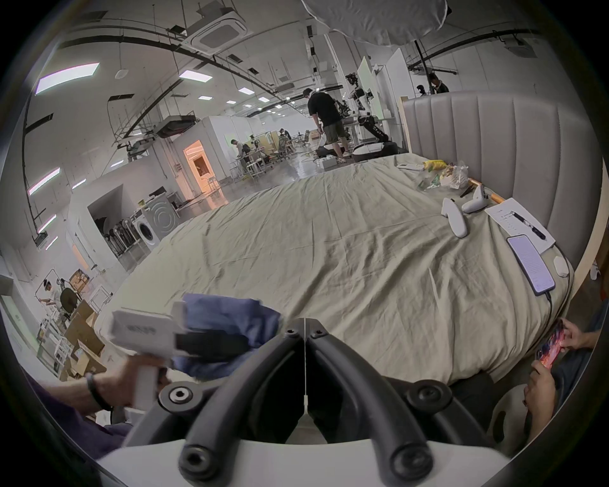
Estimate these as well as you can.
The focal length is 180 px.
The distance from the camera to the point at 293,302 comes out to 33.4 centimetres.
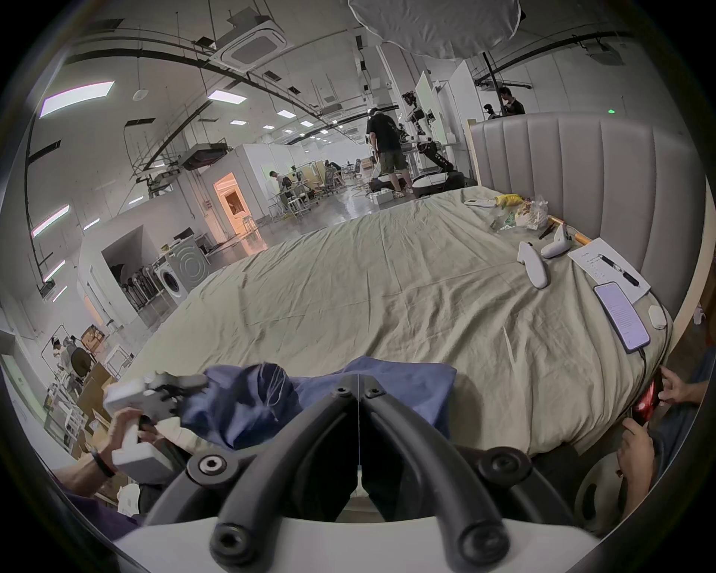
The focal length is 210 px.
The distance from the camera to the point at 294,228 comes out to 413.9 centimetres.
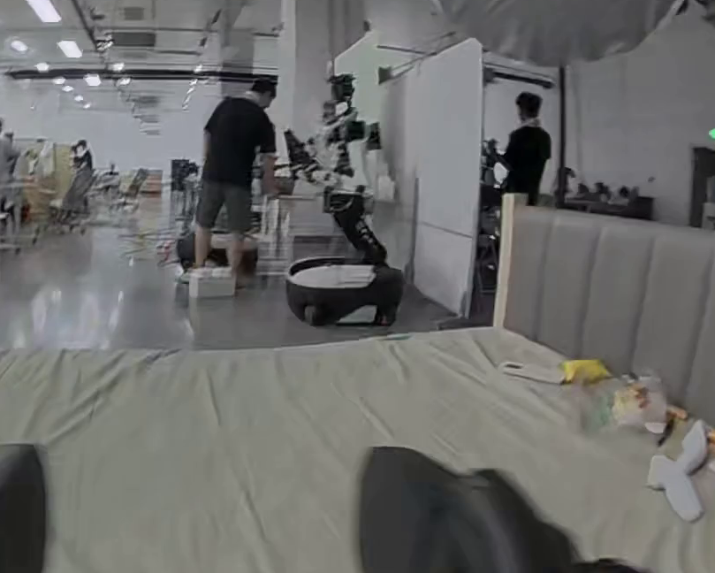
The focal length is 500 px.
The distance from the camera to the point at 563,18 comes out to 126.1 centimetres.
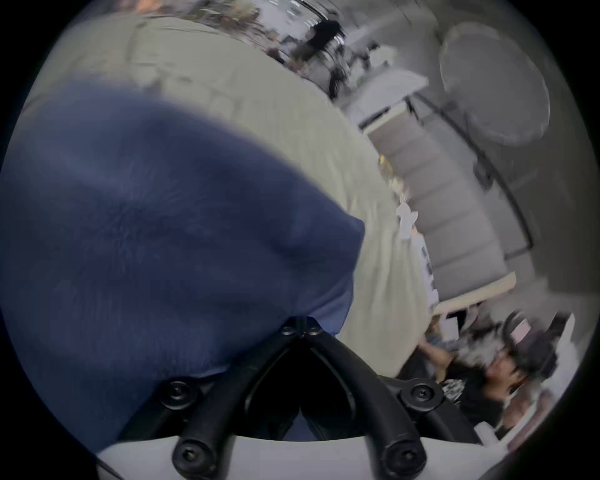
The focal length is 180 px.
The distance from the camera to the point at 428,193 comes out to 66.7 centimetres.
